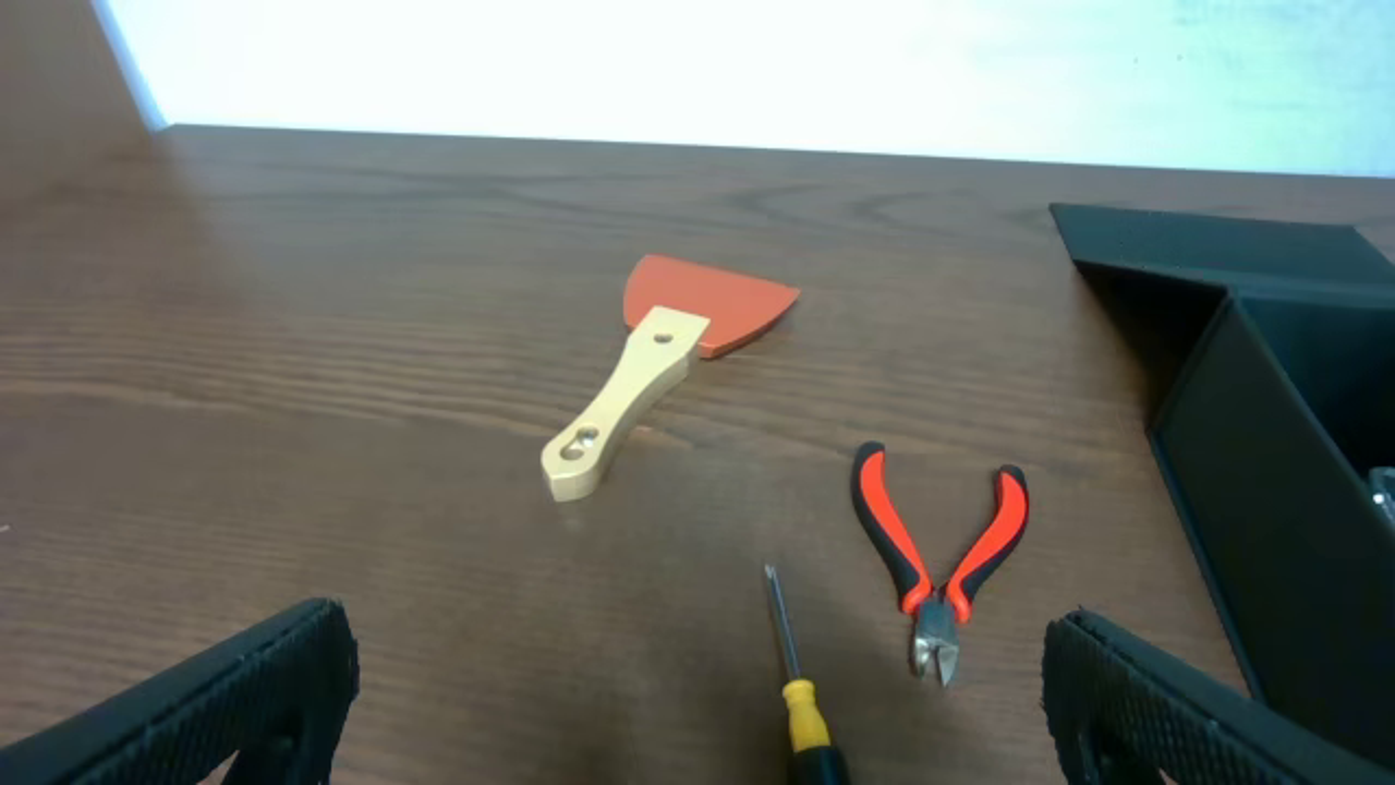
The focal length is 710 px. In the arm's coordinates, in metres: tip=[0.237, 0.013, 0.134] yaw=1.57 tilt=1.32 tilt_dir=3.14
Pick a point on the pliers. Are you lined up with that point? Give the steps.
Pliers: pixel (942, 609)
Where the gripper would land if lowered vertically: below the picture
Gap right in the picture ≈ 0.088 m
Gap up in the picture ≈ 0.091 m
Picture right, in the arm's axes = (cos(yaw), sin(yaw)) = (cos(1.57), sin(1.57)) = (0.001, 1.000)
Picture up, in the arm's axes = (-sin(yaw), cos(yaw)) = (-1.000, 0.001)
Move = gap right × picture right + gap up × picture up = 0.088 × (0.001, 1.000) + 0.091 × (-1.000, 0.001) = (-0.091, 0.088) m
New position = tip + move = (0.237, 0.013) + (-0.091, 0.088) = (0.146, 0.101) m
Distance to move = √((-0.091)² + 0.088²) = 0.127 m
Lined up (within 0.02 m)? 0.127 ≥ 0.02, so no
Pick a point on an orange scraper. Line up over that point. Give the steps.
Orange scraper: pixel (700, 308)
Where the gripper would land if lowered vertically: below the picture
Gap right in the picture ≈ 0.001 m
Gap up in the picture ≈ 0.274 m
Picture right, in the arm's axes = (cos(yaw), sin(yaw)) = (cos(1.57), sin(1.57)) = (0.001, 1.000)
Picture up, in the arm's axes = (-sin(yaw), cos(yaw)) = (-1.000, 0.001)
Move = gap right × picture right + gap up × picture up = 0.001 × (0.001, 1.000) + 0.274 × (-1.000, 0.001) = (-0.274, 0.001) m
New position = tip + move = (0.237, 0.013) + (-0.274, 0.001) = (-0.037, 0.014) m
Distance to move = √((-0.274)² + 0.001²) = 0.274 m
Lined up before moving (within 0.02 m)? 0.274 ≥ 0.02, so no
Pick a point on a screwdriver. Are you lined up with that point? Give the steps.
Screwdriver: pixel (811, 753)
Where the gripper would land if lowered vertically: below the picture
Gap right in the picture ≈ 0.035 m
Gap up in the picture ≈ 0.040 m
Picture right, in the arm's axes = (cos(yaw), sin(yaw)) = (cos(1.57), sin(1.57)) = (0.001, 1.000)
Picture up, in the arm's axes = (-sin(yaw), cos(yaw)) = (-1.000, 0.001)
Move = gap right × picture right + gap up × picture up = 0.035 × (0.001, 1.000) + 0.040 × (-1.000, 0.001) = (-0.040, 0.035) m
New position = tip + move = (0.237, 0.013) + (-0.040, 0.035) = (0.197, 0.048) m
Distance to move = √((-0.040)² + 0.035²) = 0.053 m
Lined up (within 0.02 m)? 0.053 ≥ 0.02, so no
